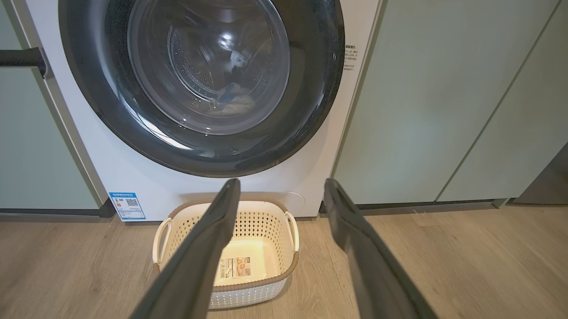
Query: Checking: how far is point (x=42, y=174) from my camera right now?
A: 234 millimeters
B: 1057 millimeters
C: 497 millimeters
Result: C: 497 millimeters
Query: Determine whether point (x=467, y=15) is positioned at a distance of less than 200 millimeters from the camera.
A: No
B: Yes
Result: A: No
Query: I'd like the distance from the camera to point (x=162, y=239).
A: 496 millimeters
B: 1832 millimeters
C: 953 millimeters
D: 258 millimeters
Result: A: 496 millimeters
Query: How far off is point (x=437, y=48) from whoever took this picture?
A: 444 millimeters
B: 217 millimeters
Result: A: 444 millimeters
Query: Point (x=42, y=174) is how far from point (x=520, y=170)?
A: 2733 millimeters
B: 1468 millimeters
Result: B: 1468 millimeters
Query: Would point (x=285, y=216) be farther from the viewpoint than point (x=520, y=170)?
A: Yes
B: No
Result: B: No
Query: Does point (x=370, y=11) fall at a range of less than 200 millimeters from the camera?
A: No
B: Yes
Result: A: No
